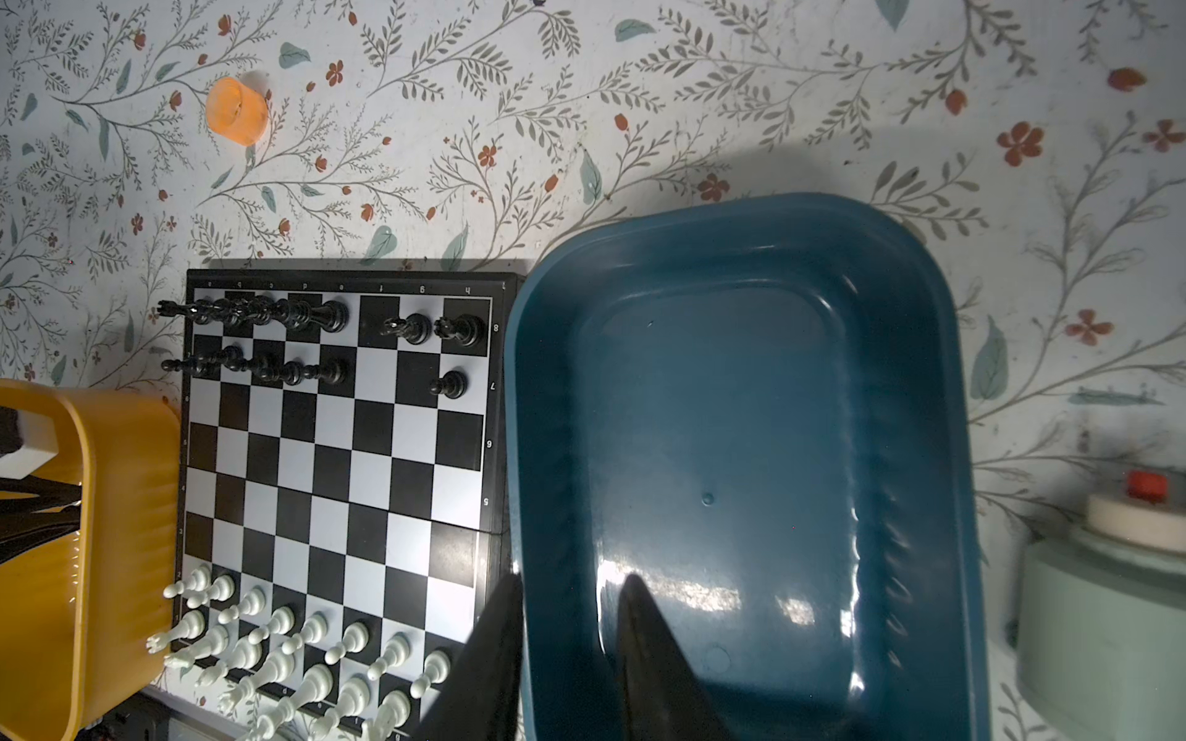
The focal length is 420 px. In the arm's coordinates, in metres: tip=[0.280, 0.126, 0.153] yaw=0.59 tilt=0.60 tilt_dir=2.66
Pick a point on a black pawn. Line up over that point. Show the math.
Black pawn: at (451, 384)
Spot straight below the gripper: (647, 471)
Error right in the image ≈ -0.105 m
Error up in the image ≈ 0.045 m
Image right, in the arm's axes = (cos(yaw), sin(yaw)) = (cos(0.59), sin(0.59)) = (0.831, 0.556)
Image up, in the arm's axes = (-sin(yaw), cos(yaw)) = (-0.556, 0.831)
Move = error right × image right + error up × image up = -0.105 × (0.831, 0.556) + 0.045 × (-0.556, 0.831) = (-0.112, -0.021) m
New position = tip + move = (0.280, 0.126) + (-0.112, -0.021) = (0.168, 0.105) m
Length of the move = √((-0.112)² + (-0.021)²) = 0.114 m
Lined up already (within 0.02 m)? 0.114 ≥ 0.02, so no
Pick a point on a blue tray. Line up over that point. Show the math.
Blue tray: at (739, 436)
Spot straight below the gripper: (647, 471)
Error right in the image ≈ 0.047 m
Error up in the image ≈ 0.019 m
Image right, in the arm's axes = (cos(yaw), sin(yaw)) = (cos(0.59), sin(0.59)) = (0.831, 0.556)
Image up, in the arm's axes = (-sin(yaw), cos(yaw)) = (-0.556, 0.831)
Move = error right × image right + error up × image up = 0.047 × (0.831, 0.556) + 0.019 × (-0.556, 0.831) = (0.028, 0.042) m
New position = tip + move = (0.280, 0.126) + (0.028, 0.042) = (0.308, 0.168) m
Length of the move = √(0.028² + 0.042²) = 0.050 m
Lined up already (within 0.02 m)? 0.050 ≥ 0.02, so no
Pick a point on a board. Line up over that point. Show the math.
Board: at (343, 492)
Spot straight below the gripper: (647, 471)
Error right in the image ≈ -0.197 m
Error up in the image ≈ -0.021 m
Image right, in the arm's axes = (cos(yaw), sin(yaw)) = (cos(0.59), sin(0.59)) = (0.831, 0.556)
Image up, in the arm's axes = (-sin(yaw), cos(yaw)) = (-0.556, 0.831)
Move = error right × image right + error up × image up = -0.197 × (0.831, 0.556) + (-0.021) × (-0.556, 0.831) = (-0.152, -0.127) m
New position = tip + move = (0.280, 0.126) + (-0.152, -0.127) = (0.128, -0.001) m
Length of the move = √((-0.152)² + (-0.127)²) = 0.198 m
Lined up already (within 0.02 m)? 0.198 ≥ 0.02, so no
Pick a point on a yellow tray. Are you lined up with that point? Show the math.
Yellow tray: at (84, 606)
Spot straight below the gripper: (647, 471)
Error right in the image ≈ -0.370 m
Error up in the image ≈ -0.094 m
Image right, in the arm's axes = (cos(yaw), sin(yaw)) = (cos(0.59), sin(0.59)) = (0.831, 0.556)
Image up, in the arm's axes = (-sin(yaw), cos(yaw)) = (-0.556, 0.831)
Move = error right × image right + error up × image up = -0.370 × (0.831, 0.556) + (-0.094) × (-0.556, 0.831) = (-0.255, -0.284) m
New position = tip + move = (0.280, 0.126) + (-0.255, -0.284) = (0.025, -0.158) m
Length of the move = √((-0.255)² + (-0.284)²) = 0.382 m
Lined up (within 0.02 m)? 0.382 ≥ 0.02, so no
